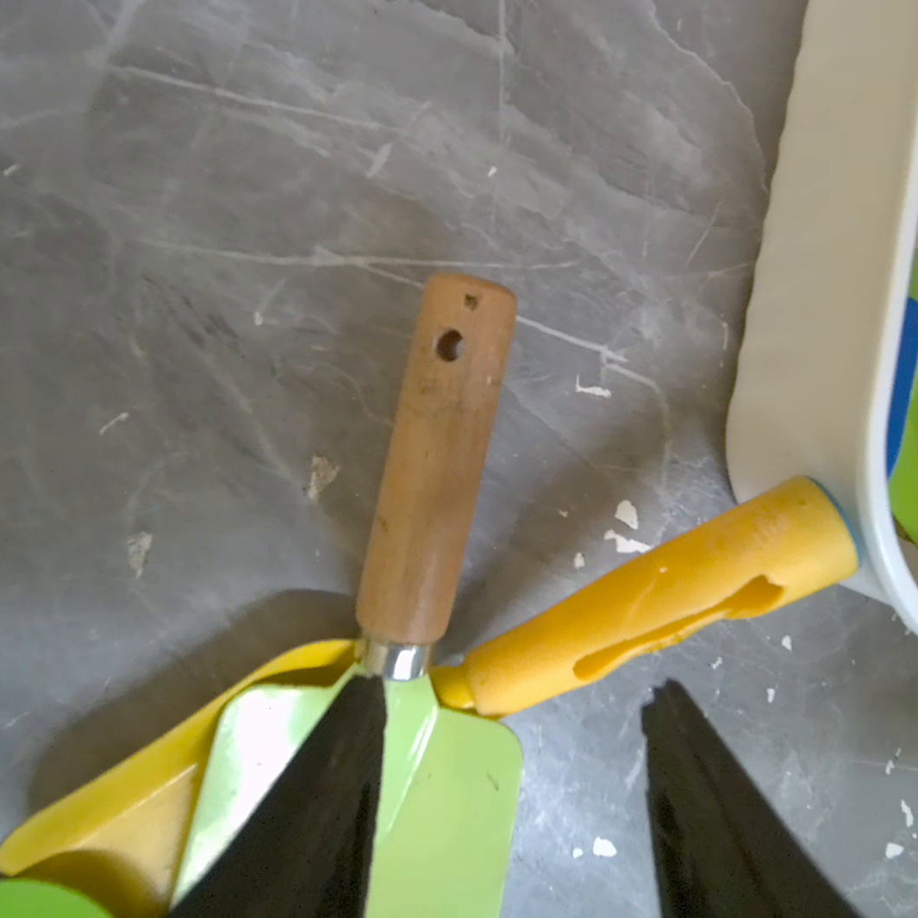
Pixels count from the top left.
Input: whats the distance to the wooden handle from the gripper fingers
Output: 5.1 centimetres
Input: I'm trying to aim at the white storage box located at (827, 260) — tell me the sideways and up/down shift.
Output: Right 9.5 centimetres, up 4.2 centimetres
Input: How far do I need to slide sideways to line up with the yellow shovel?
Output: Right 3.8 centimetres
